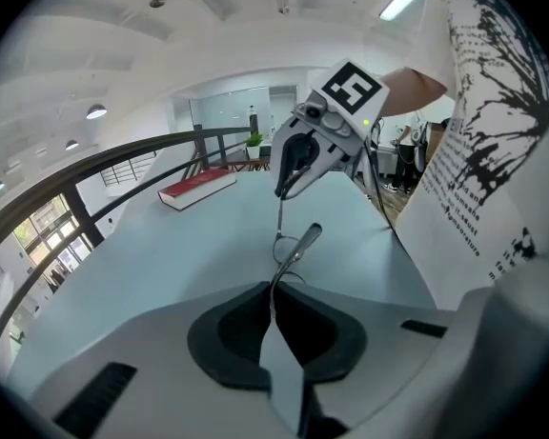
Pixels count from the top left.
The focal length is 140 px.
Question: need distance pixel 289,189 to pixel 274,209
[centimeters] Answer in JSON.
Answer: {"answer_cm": 20.0}

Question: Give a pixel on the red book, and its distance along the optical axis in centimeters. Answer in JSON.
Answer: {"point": [196, 186], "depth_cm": 46.8}

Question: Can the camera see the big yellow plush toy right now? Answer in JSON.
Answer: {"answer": false}

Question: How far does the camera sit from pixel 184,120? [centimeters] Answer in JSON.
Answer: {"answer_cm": 373.9}

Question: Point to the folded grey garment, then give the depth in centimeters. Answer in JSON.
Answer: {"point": null, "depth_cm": null}

